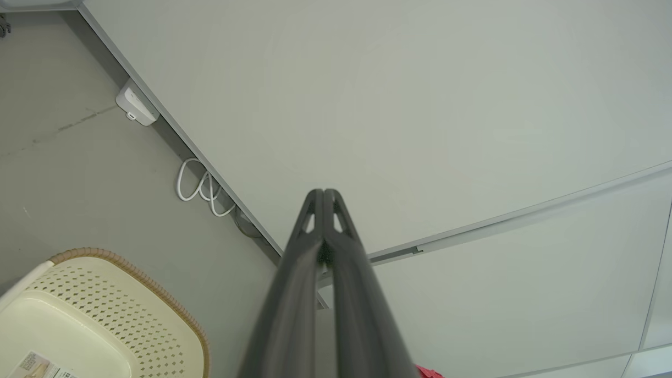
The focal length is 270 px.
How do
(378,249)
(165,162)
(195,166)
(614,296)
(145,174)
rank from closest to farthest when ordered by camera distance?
1. (145,174)
2. (165,162)
3. (195,166)
4. (378,249)
5. (614,296)

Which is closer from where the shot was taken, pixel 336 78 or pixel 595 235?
pixel 336 78

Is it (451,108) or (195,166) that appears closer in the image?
(451,108)

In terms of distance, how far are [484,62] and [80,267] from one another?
791 mm

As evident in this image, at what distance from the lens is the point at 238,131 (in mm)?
666

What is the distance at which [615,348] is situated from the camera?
1.237m

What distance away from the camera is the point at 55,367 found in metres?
0.355

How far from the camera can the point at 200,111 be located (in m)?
0.638

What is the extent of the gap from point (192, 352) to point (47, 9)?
69.3 centimetres

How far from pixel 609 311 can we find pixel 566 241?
540mm

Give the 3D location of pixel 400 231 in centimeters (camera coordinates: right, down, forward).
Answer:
(20.1, 13.1, 85.3)

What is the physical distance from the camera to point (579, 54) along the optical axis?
55.3 cm

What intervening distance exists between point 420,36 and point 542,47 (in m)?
0.261

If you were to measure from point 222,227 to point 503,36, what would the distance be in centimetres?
84.8

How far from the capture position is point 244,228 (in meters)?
0.886

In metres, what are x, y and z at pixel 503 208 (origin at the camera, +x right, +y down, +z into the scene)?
(0.488, 0.056, 0.793)

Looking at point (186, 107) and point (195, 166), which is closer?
point (186, 107)

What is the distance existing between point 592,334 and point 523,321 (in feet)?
1.235

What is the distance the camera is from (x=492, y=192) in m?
0.763

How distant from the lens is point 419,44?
54.9 centimetres

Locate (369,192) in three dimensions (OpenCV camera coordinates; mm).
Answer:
(95, 9, 768)

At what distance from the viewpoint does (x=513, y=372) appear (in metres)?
1.389

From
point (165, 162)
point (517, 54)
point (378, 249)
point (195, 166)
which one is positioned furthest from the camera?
point (378, 249)
